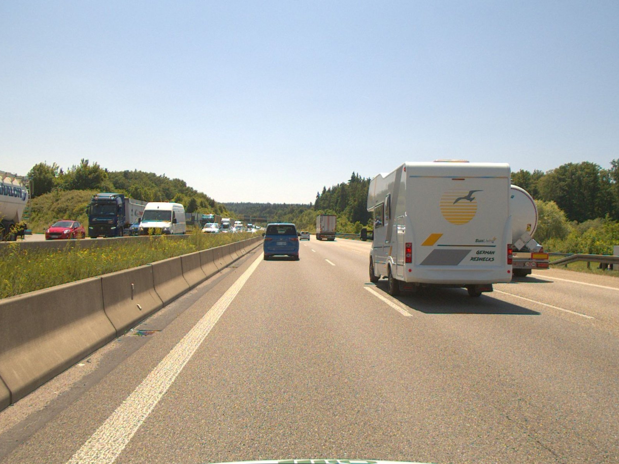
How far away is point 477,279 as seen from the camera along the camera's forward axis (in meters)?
12.1

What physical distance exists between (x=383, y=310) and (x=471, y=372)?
5.16m

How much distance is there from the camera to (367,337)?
9069 mm

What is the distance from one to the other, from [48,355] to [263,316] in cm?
497

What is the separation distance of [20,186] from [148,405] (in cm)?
3162

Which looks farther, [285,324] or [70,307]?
[285,324]

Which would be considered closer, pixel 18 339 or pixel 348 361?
pixel 18 339

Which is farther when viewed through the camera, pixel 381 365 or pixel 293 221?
pixel 293 221

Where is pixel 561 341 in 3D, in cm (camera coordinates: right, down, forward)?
(354, 147, 887)

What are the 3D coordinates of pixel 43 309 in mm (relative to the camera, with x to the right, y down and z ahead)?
(-2835, 788, 6582)

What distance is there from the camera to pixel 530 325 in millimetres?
10319

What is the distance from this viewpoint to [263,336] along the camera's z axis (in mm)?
8969

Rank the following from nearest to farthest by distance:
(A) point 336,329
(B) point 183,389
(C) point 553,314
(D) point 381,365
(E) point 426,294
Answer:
(B) point 183,389 < (D) point 381,365 < (A) point 336,329 < (C) point 553,314 < (E) point 426,294

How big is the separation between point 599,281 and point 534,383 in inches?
591

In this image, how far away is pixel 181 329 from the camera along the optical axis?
9.41m

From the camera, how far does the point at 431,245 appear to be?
39.7 feet

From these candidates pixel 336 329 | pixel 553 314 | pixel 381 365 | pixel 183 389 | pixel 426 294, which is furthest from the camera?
pixel 426 294

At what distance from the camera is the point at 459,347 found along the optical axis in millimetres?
8280

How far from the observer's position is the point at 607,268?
25.6 m

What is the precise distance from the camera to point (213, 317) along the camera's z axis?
10763mm

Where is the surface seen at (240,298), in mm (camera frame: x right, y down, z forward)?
(-1520, 1396, 13661)

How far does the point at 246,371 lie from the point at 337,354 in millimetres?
1482

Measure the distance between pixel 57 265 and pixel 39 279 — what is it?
154cm
